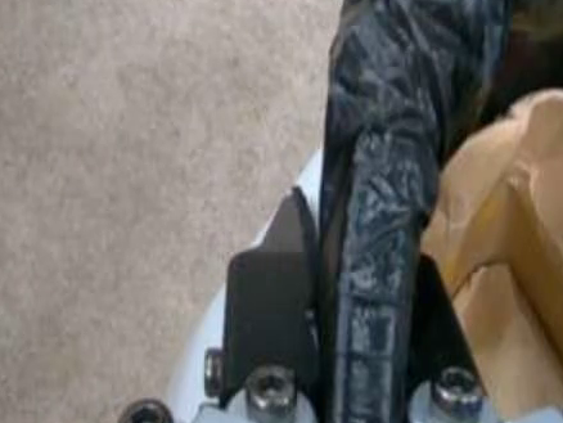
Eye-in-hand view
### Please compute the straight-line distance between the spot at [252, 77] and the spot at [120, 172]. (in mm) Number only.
157

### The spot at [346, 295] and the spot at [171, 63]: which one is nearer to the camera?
spot at [346, 295]

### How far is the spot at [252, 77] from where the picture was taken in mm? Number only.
607

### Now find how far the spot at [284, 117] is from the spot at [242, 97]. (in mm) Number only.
42

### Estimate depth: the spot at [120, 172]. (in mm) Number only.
513

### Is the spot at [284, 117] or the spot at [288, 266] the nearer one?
spot at [288, 266]

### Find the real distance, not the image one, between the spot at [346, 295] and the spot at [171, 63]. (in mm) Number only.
509

